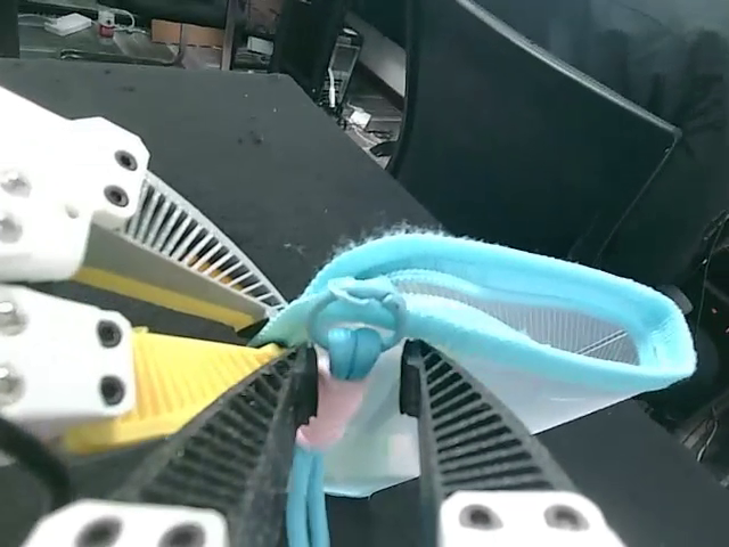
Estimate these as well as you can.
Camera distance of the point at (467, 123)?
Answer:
around 28.6 in
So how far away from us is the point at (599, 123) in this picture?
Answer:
around 23.2 in
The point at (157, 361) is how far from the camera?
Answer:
around 4.8 in
